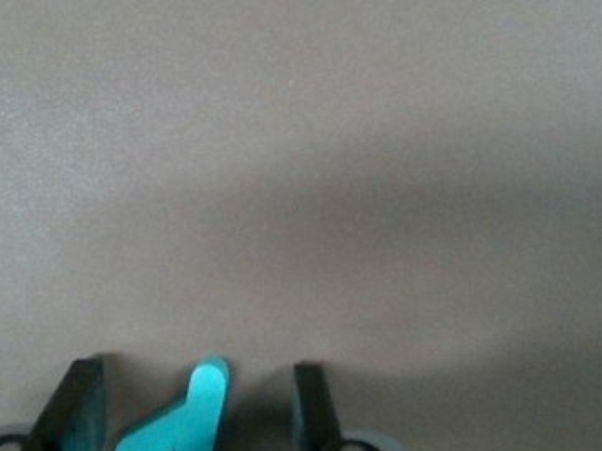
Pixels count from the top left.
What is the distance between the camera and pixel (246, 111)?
156 mm.
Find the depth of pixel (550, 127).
160 mm.
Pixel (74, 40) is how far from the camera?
153 mm.
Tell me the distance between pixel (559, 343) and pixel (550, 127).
52 mm.
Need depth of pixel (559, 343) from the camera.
164 mm.
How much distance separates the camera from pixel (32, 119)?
154 mm.
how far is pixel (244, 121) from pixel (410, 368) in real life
72 mm.
